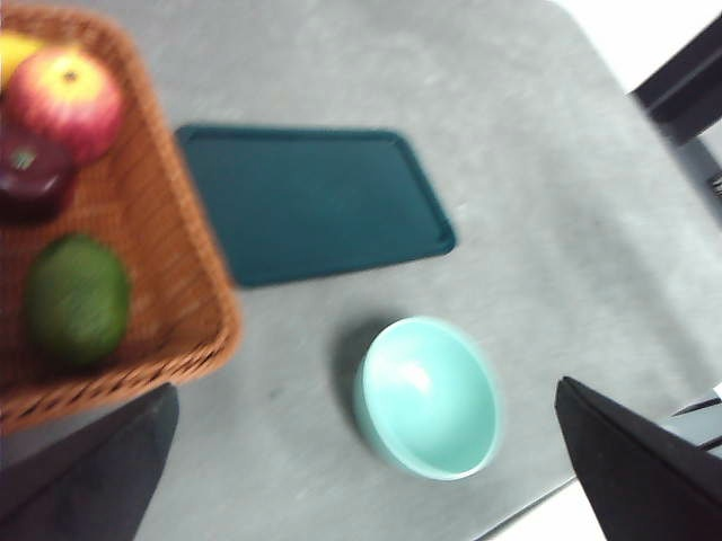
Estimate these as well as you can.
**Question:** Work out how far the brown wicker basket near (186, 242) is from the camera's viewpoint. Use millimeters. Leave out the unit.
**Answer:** 340

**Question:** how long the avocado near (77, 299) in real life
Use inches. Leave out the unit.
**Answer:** 3.0

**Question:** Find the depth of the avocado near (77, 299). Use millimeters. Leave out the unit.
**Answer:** 288

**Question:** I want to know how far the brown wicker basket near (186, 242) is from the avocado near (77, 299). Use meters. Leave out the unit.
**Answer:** 0.075

